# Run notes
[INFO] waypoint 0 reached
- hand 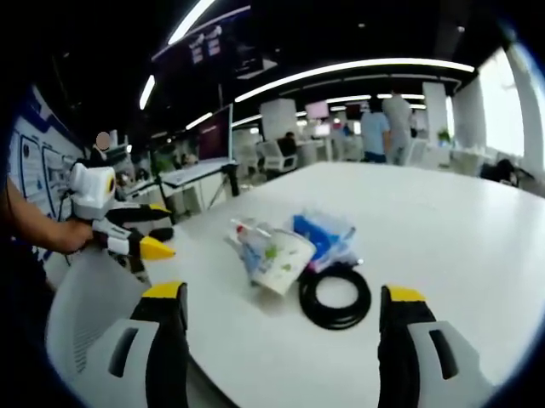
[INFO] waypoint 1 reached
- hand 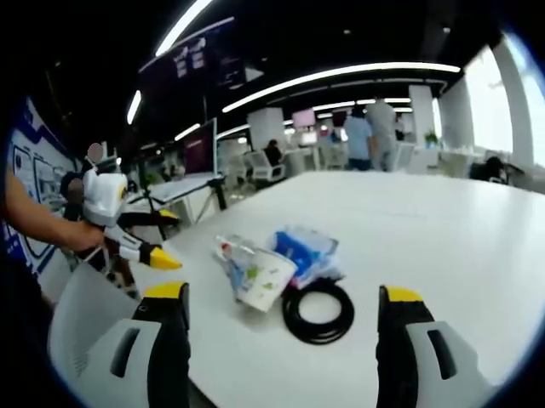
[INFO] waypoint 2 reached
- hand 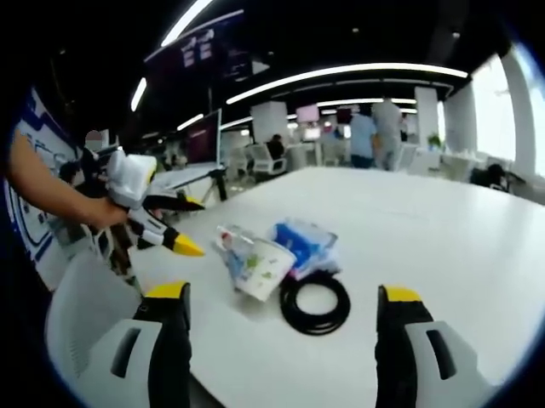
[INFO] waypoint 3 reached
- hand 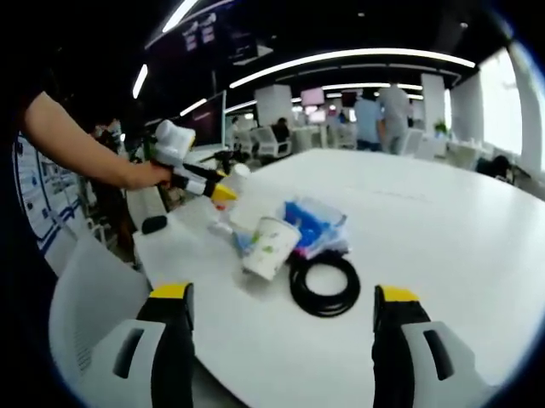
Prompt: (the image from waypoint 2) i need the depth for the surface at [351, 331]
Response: About 181 mm

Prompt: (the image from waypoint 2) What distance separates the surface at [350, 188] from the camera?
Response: About 719 mm

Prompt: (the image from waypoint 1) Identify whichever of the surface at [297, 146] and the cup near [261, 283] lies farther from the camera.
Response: The surface at [297, 146]

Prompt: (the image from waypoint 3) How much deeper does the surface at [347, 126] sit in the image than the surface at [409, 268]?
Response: About 3563 mm

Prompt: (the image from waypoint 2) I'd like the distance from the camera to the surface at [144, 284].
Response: About 287 mm

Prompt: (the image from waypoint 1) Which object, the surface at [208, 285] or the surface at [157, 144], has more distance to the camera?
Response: The surface at [157, 144]

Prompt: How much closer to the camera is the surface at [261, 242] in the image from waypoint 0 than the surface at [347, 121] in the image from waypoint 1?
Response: 2060 mm

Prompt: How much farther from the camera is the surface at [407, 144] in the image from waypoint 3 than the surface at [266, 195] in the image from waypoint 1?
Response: 574 mm

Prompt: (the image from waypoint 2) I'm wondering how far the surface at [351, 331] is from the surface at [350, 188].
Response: About 623 mm

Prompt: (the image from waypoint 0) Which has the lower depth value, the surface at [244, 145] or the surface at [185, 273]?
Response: The surface at [185, 273]

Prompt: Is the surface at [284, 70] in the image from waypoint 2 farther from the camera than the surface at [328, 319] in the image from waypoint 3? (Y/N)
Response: Y

